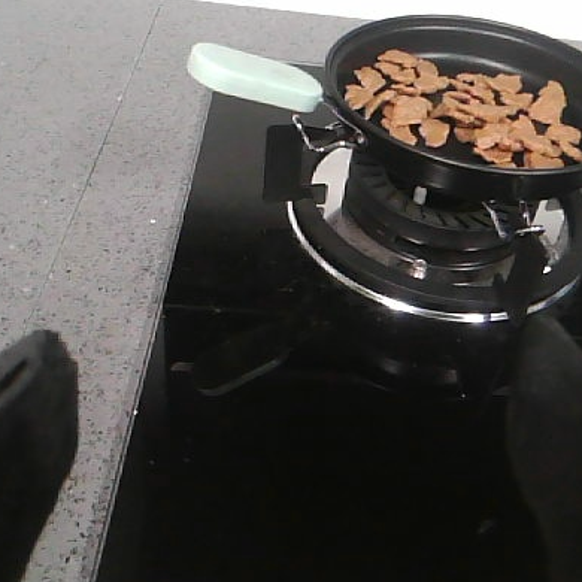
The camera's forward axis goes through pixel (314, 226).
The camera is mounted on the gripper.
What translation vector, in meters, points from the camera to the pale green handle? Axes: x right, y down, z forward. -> [-0.035, -0.066, 0.311]
